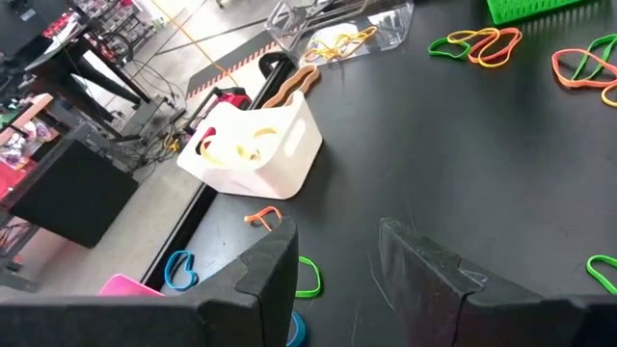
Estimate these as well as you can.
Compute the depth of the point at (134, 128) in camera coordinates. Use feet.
The camera is 10.2 feet from the point at (134, 128).
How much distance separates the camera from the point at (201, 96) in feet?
9.9 feet, roughly.
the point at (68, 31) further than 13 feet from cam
no
